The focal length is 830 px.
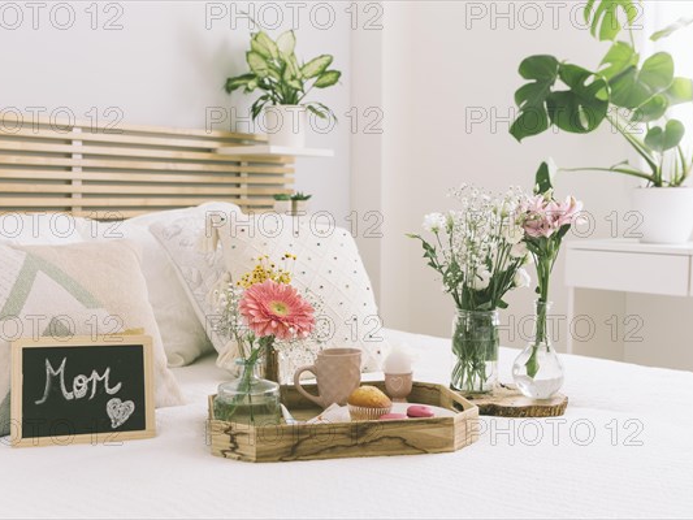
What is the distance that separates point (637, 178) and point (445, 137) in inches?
34.5

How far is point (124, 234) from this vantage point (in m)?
2.08

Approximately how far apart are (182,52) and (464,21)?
4.54 feet

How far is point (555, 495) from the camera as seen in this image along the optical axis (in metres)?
1.13

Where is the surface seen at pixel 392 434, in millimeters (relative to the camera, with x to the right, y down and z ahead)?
(72, 276, 1305)

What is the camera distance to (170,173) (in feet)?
9.24

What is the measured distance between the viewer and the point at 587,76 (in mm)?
2948

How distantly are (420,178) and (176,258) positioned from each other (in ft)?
6.47

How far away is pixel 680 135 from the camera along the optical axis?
2843mm

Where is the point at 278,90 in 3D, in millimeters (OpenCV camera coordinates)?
(-244, -611, 2977)

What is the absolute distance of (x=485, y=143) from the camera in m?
3.61

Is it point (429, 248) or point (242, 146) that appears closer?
point (429, 248)

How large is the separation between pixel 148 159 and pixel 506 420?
1.66 meters

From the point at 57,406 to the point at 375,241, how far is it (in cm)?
235

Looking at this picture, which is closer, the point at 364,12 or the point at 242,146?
the point at 242,146

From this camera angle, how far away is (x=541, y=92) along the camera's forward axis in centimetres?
303

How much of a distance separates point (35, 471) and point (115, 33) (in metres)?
1.78

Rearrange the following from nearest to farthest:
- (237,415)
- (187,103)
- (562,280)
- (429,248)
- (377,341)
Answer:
(237,415) < (429,248) < (377,341) < (187,103) < (562,280)

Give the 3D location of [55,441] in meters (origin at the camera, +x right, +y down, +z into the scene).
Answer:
(-0.49, 0.31, 1.39)

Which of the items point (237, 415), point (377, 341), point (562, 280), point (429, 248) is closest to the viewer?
point (237, 415)

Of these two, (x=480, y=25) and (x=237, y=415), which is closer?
(x=237, y=415)

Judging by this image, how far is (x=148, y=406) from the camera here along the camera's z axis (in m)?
1.46

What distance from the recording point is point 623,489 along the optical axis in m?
1.16
